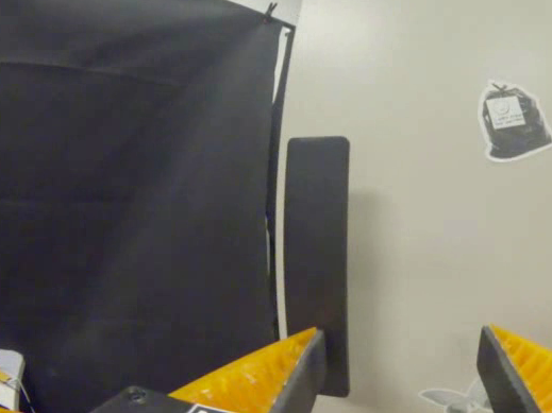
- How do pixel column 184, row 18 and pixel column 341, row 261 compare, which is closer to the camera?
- pixel column 341, row 261
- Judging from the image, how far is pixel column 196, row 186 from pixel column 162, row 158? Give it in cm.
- ~9.7 cm
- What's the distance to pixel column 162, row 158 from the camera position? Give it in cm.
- ~66.2 cm
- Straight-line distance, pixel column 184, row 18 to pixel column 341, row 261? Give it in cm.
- ~83.7 cm
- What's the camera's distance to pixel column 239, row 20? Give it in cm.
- ~75.8 cm
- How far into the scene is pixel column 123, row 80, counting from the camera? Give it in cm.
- ~72.6 cm
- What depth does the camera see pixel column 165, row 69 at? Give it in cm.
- ~70.6 cm
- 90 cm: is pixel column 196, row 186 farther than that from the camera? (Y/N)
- N
